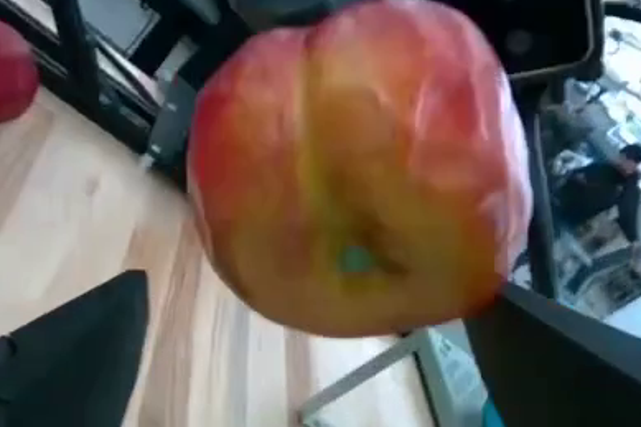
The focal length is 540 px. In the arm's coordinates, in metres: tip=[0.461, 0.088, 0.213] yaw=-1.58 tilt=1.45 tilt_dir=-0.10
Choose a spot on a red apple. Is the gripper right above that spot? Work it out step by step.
Red apple: at (361, 190)
Going straight down, the gripper lands at: (309, 293)
Offset right in the picture: about -0.016 m, after correcting for the viewing angle (in raw pixels, the point is right of the landing spot)
Offset up in the picture: about -0.013 m, after correcting for the viewing angle (in raw pixels, the point is above the landing spot)
Picture right, in the arm's axes = (cos(yaw), sin(yaw)) = (cos(-1.58), sin(-1.58)) = (-0.009, -1.000)
Picture up, in the arm's axes = (-sin(yaw), cos(yaw)) = (1.000, -0.009)
Move = offset right * picture right + offset up * picture up = -0.016 * (-0.009, -1.000) + (-0.013) * (1.000, -0.009) = (-0.013, 0.016) m
Goal = tip + move = (0.461, 0.088) + (-0.013, 0.016) = (0.448, 0.104) m
Length of the move = sqrt((-0.013)^2 + 0.016^2) = 0.021 m
Lined up (within 0.02 m)? 0.021 >= 0.02, so no
